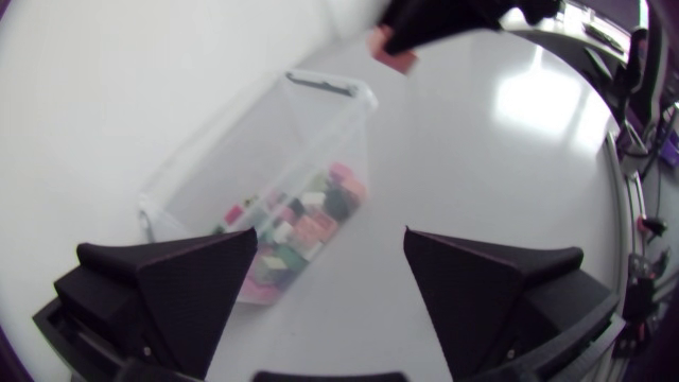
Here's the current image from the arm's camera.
Find the distance between pixel column 459, row 263 and the camera. [inches] I'd estimate 2.5 inches.
How far are the orange-pink brick @ column 395, row 61 and pixel column 348, row 316 from each other? [inches] Just about 11.0 inches.
How far is the orange-pink brick @ column 395, row 61 from where the picture was taken? [inches] Roughly 6.1 inches.
What's the spatial distance between pixel column 389, row 55 and pixel column 145, row 89? [inches] roughly 19.8 inches
how far away is pixel column 145, row 89 from the camera in this shot
[inches] Roughly 15.0 inches.
